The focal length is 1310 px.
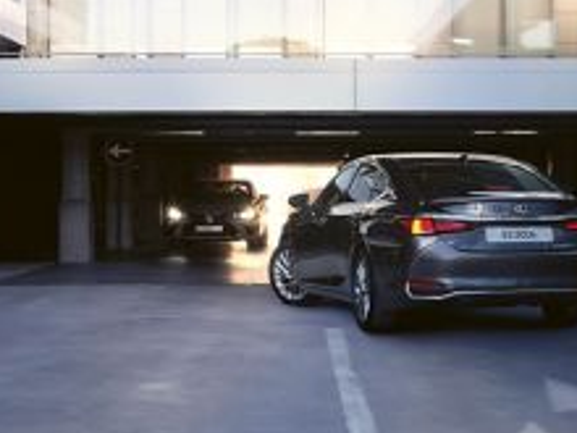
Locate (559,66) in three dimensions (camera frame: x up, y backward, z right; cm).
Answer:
(224, -1937, 407)

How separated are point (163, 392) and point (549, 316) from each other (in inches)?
193

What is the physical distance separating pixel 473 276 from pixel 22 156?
24.7 m

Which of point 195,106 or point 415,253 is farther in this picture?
point 195,106

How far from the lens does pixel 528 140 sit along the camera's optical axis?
29.2 metres

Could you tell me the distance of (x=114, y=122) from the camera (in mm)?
23616

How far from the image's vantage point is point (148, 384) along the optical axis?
867 centimetres

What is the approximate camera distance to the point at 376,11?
64.3 ft

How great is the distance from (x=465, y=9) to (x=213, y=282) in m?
5.50

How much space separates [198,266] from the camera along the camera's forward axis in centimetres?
2351

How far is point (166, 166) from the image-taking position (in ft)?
134

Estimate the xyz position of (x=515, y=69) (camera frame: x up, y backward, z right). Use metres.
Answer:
(2.19, -19.28, 3.37)

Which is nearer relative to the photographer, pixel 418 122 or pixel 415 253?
pixel 415 253

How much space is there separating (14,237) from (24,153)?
139 inches

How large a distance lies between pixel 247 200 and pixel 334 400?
23423 mm

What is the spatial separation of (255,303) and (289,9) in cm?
621

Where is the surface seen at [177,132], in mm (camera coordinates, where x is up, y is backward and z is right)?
(1708, -26799, -2251)

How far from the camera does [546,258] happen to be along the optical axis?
35.3ft

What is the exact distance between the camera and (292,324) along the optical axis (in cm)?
1249

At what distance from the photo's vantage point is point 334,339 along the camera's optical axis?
1108 cm
